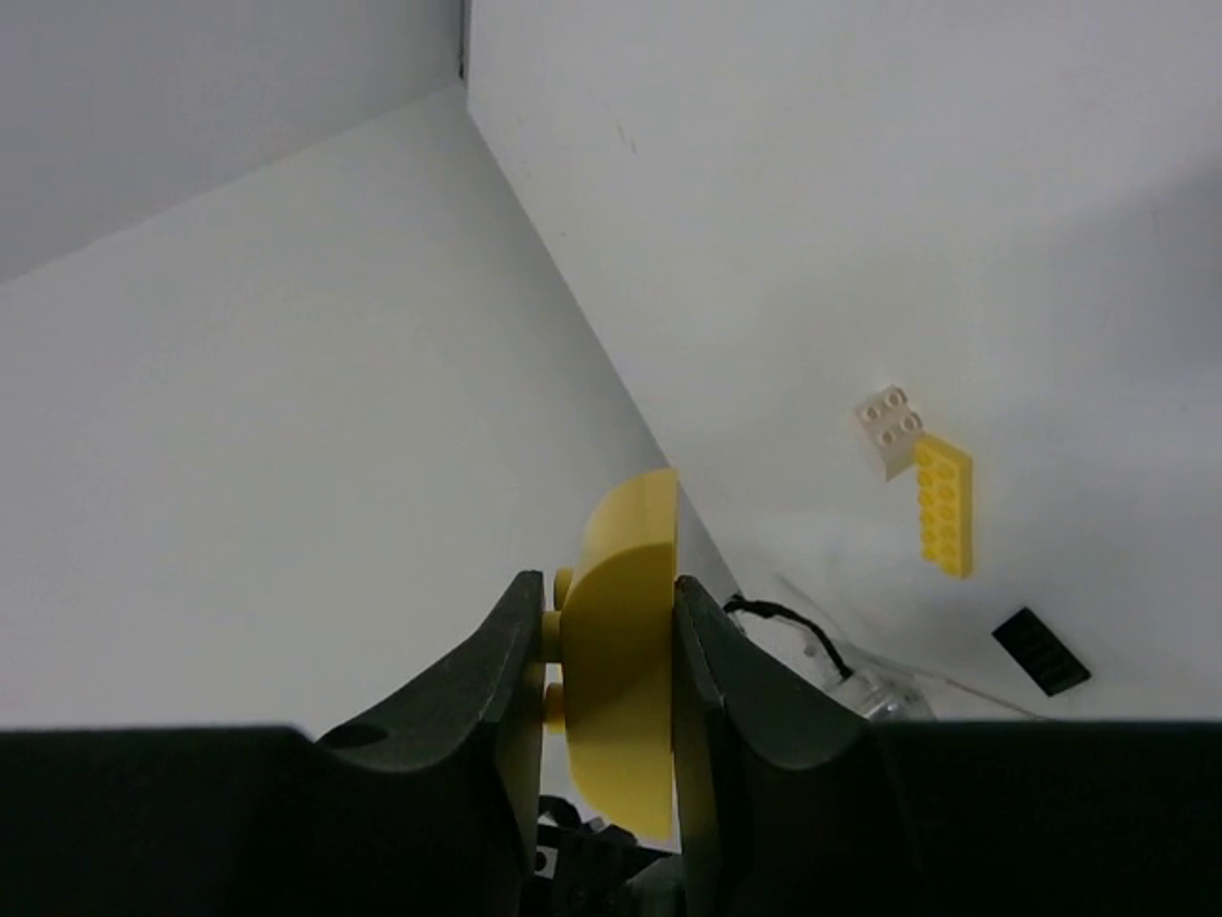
[INFO] the white brick near (x=888, y=430) width, estimated: 3 cm
[INFO] closer to camera (the white brick near (x=888, y=430) vs the yellow brick near (x=625, y=660)): The yellow brick
[INFO] the white brick near (x=888, y=430) real-world length: 4 cm
[INFO] the black square near (x=1041, y=652)–the long yellow plate near (x=946, y=501) distance: 10 cm
[INFO] the long yellow plate near (x=946, y=501) distance to camera: 42 cm
